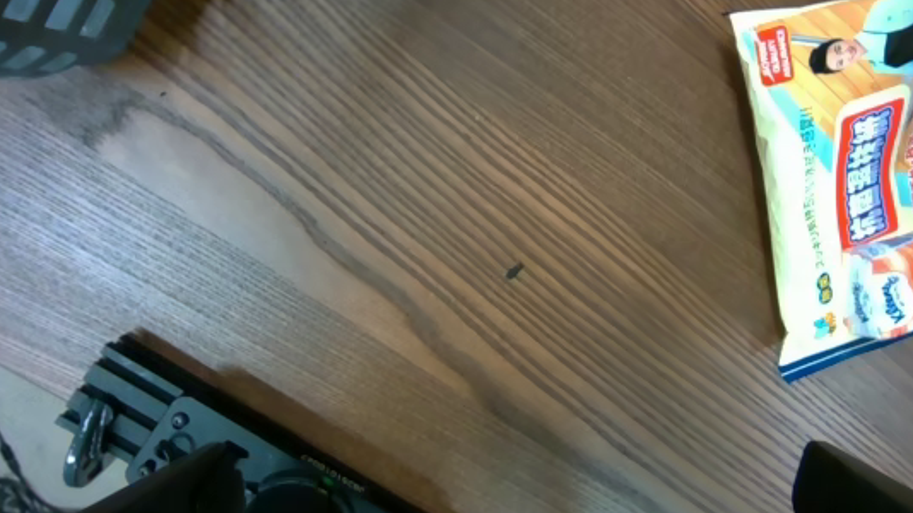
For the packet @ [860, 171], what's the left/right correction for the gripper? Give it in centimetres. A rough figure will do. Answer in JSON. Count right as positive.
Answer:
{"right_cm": 20}
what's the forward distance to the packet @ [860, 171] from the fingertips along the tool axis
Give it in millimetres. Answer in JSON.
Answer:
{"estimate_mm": 245}
